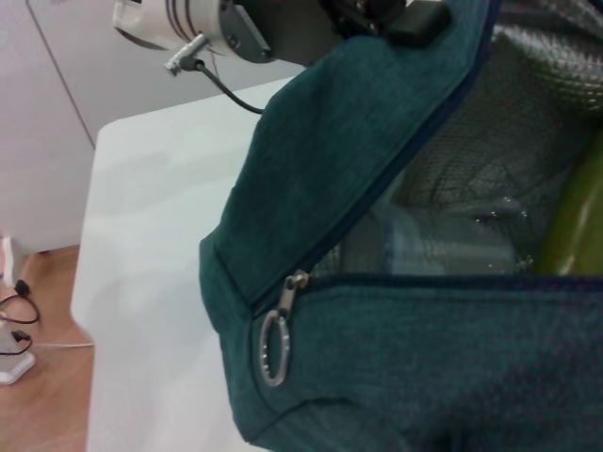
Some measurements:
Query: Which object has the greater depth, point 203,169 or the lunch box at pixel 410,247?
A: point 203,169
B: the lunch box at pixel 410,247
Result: A: point 203,169
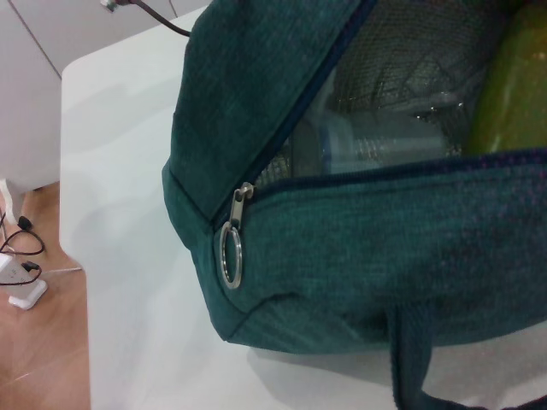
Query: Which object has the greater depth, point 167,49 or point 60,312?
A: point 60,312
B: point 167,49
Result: A: point 60,312
